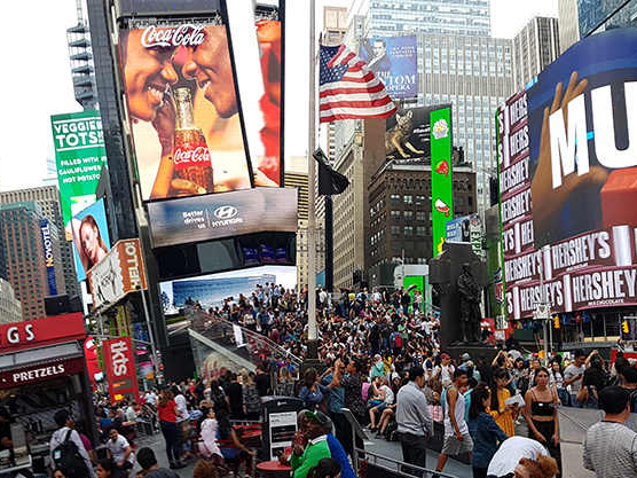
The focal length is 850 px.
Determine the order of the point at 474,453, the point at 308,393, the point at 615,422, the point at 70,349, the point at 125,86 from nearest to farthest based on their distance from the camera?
the point at 615,422 < the point at 474,453 < the point at 308,393 < the point at 70,349 < the point at 125,86

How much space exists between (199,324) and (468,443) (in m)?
19.6

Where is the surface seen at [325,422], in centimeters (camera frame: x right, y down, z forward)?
(8, 212, 988)

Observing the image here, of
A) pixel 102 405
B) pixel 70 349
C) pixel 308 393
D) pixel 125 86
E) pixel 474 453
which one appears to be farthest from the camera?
pixel 125 86

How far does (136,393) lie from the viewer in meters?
30.3

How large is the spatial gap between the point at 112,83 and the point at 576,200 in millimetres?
32967

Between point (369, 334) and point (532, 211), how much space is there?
112ft

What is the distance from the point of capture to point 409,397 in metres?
11.7

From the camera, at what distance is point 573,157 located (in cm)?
5695

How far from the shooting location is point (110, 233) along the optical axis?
7317cm

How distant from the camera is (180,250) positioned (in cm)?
5583

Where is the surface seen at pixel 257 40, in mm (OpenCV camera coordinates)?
(-4150, -13399, 57604)

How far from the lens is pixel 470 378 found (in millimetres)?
14658

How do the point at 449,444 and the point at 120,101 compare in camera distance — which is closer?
the point at 449,444

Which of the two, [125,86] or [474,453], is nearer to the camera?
[474,453]

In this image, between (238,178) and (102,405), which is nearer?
(102,405)

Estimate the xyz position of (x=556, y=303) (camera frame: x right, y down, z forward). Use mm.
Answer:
(16053, 4343, 58923)

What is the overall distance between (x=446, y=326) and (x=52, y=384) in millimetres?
10712

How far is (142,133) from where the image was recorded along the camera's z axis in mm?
54199

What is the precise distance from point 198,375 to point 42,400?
30.4 feet

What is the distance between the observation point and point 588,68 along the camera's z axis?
2240 inches

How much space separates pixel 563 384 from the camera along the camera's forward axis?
1549cm

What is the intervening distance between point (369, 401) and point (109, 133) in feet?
157
